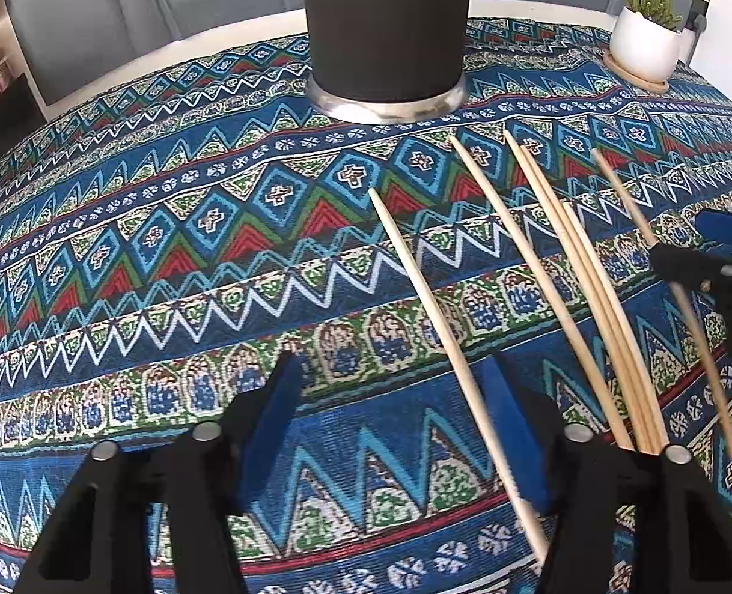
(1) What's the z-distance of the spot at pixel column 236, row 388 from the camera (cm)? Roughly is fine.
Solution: 13
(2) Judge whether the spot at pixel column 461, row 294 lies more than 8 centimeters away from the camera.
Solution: Yes.
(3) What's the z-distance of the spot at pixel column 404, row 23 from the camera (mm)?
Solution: 159
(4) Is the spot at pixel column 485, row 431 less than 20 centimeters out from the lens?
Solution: Yes.
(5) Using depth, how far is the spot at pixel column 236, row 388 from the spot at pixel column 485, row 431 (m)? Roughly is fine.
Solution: 0.09
